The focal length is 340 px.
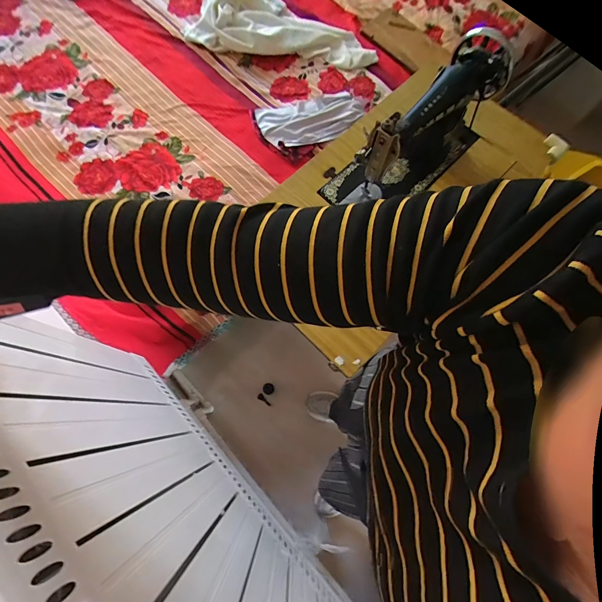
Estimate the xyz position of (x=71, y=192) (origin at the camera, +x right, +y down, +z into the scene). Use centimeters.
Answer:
(-74.6, -35.2, 109.3)

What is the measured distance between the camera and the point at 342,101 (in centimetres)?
125.6

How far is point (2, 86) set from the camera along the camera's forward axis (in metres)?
1.201

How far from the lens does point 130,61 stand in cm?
125.1

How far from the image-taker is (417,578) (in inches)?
9.14

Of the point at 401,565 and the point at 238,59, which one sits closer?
the point at 401,565

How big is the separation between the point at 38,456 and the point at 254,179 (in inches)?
38.64

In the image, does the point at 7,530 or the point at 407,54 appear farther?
the point at 407,54

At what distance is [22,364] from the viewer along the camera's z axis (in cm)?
38.9

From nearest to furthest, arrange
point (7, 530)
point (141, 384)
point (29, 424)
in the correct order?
1. point (7, 530)
2. point (29, 424)
3. point (141, 384)

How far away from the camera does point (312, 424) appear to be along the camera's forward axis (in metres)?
1.648

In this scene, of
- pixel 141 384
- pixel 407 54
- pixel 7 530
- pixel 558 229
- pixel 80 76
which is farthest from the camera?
pixel 407 54

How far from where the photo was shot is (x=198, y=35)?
1263 mm

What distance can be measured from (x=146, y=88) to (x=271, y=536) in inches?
57.53

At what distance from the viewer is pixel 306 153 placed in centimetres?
116.9

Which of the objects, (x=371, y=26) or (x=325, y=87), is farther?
(x=371, y=26)

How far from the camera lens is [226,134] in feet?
3.802

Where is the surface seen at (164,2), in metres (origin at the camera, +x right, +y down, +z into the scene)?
(-0.558, -1.224, 1.377)

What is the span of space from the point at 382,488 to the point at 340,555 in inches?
40.35

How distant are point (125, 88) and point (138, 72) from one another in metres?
0.081

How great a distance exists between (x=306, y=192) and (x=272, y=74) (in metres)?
0.804

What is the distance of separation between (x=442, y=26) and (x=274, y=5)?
704mm

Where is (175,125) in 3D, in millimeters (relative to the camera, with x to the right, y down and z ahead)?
(-439, -613, 1174)
